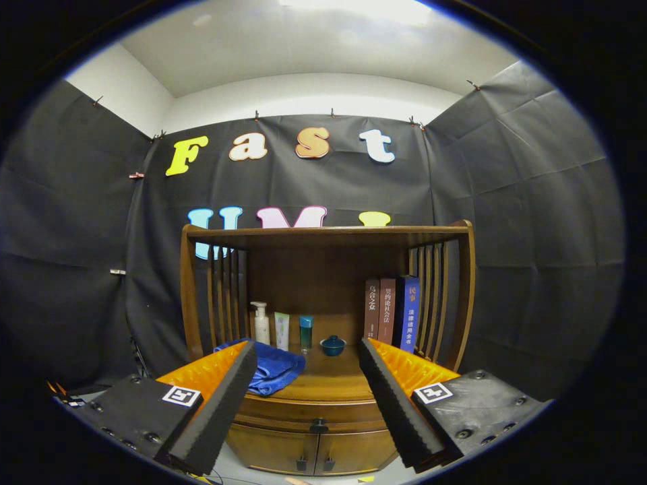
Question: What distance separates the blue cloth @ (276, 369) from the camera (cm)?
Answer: Depth: 38.3 cm.

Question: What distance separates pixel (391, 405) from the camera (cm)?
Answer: Depth: 6.9 cm.

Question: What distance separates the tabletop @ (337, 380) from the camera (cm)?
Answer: Depth: 41.5 cm.

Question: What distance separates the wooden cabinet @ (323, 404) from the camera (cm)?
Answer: Depth: 31.3 cm.

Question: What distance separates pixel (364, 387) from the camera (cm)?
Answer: Depth: 37.5 cm.

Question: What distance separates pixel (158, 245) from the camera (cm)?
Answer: Depth: 101.6 cm.

